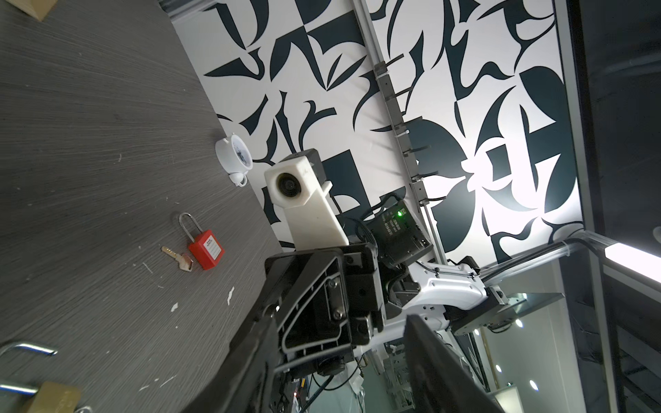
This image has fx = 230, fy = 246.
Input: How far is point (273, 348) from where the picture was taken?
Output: 9.9 centimeters
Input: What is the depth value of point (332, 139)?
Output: 68.1 centimeters
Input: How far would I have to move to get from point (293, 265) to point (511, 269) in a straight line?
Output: 85.8 centimeters
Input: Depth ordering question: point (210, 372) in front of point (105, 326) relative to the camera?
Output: No
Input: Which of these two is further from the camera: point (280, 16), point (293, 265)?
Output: Point (280, 16)
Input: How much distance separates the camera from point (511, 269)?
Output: 76.2 centimeters
